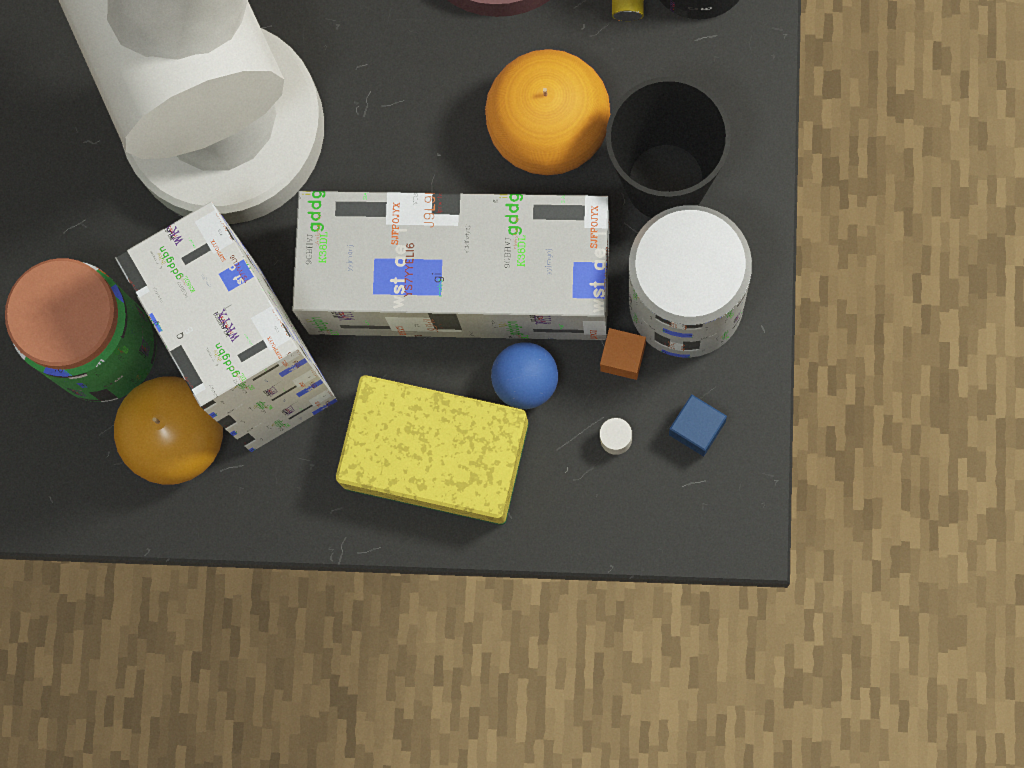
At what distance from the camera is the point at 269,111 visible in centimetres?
141.0

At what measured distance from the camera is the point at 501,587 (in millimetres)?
2234

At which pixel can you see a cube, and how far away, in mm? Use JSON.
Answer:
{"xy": [697, 425], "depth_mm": 1387}

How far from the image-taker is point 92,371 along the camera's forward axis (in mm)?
1348

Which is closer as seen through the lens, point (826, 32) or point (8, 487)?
point (8, 487)

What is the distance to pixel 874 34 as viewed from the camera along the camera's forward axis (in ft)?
7.609

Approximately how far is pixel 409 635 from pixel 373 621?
40 mm

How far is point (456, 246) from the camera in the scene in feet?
4.487

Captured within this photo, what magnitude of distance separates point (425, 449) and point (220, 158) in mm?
227

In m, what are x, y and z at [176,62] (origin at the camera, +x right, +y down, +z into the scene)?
(-0.188, -0.180, 1.228)

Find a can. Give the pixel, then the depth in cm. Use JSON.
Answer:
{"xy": [688, 280], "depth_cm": 131.8}

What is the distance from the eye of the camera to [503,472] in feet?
4.509

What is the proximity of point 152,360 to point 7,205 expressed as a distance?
0.150 m

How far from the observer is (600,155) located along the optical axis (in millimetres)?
1450

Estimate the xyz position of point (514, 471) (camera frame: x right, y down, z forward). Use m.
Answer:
(0.002, 0.055, 1.388)

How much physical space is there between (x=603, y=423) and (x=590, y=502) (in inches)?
2.05

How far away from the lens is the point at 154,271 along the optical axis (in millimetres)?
1273

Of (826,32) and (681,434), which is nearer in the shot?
(681,434)

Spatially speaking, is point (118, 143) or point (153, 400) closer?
point (153, 400)
